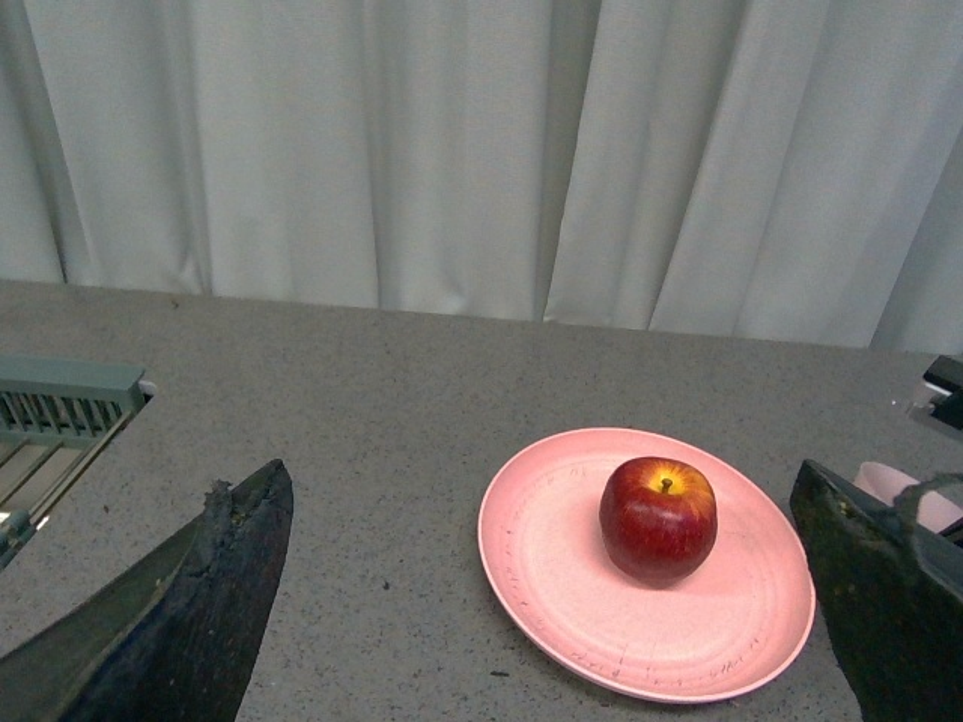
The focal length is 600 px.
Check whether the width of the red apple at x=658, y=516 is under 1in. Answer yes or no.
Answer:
no
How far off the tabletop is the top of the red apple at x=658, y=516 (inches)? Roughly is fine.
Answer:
3in
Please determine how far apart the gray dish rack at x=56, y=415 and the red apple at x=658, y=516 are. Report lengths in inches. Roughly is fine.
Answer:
24in
